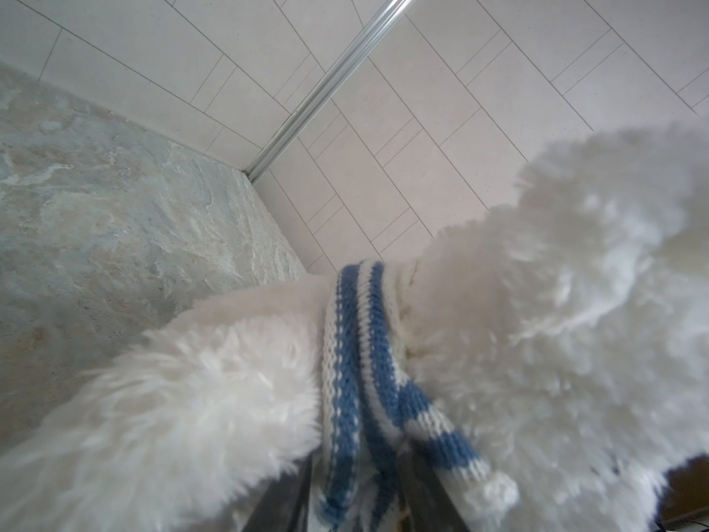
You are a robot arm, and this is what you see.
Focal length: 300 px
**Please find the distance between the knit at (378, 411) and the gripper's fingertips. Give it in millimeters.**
28

